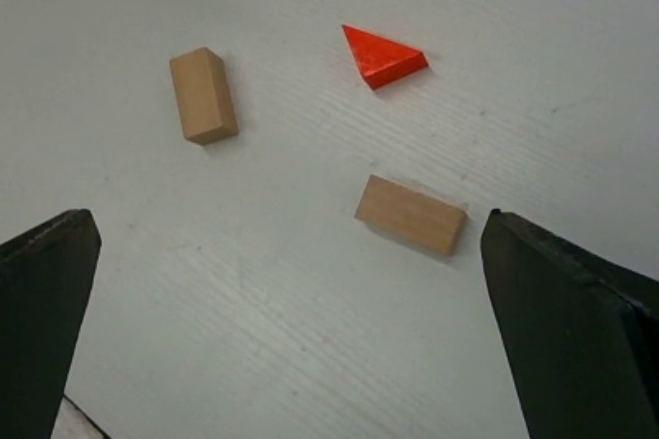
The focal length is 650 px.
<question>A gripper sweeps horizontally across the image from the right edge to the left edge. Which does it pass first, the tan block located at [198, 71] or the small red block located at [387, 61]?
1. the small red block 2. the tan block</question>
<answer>1</answer>
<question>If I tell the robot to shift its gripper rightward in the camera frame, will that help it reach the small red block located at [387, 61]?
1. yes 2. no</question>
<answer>1</answer>
